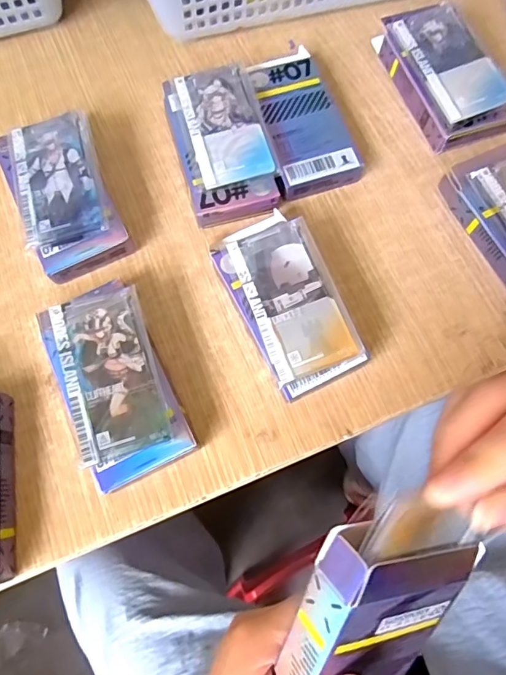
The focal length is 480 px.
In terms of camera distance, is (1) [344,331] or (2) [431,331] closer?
(1) [344,331]

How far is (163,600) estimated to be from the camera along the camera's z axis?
47.2 centimetres

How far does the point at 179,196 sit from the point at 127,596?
384 mm

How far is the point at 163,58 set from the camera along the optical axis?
408 millimetres

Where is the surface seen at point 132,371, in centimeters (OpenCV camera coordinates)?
(-7.3, 2.0, 29.0)

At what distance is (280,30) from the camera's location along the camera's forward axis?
42.2 cm

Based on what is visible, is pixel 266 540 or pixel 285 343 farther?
pixel 266 540

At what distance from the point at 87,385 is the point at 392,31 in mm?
357

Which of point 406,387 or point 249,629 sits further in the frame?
point 406,387

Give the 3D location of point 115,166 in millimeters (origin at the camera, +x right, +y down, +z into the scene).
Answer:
(-107, -133, 373)

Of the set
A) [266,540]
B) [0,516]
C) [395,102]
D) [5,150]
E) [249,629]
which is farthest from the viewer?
[266,540]

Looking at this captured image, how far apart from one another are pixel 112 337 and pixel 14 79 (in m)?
0.264

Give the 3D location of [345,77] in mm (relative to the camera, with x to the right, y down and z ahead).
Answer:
(78, -218, 401)

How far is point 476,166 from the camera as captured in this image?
33.8 cm

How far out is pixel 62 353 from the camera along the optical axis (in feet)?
0.936

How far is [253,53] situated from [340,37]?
0.077 meters

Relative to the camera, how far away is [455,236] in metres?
0.352

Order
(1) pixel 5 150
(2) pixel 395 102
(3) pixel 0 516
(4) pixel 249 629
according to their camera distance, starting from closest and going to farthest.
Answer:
(4) pixel 249 629 → (3) pixel 0 516 → (1) pixel 5 150 → (2) pixel 395 102

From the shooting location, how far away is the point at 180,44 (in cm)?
41.2

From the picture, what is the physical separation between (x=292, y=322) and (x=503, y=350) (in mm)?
149

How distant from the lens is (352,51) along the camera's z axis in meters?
0.410

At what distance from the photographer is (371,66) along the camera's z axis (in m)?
0.405

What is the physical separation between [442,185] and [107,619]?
0.489 meters
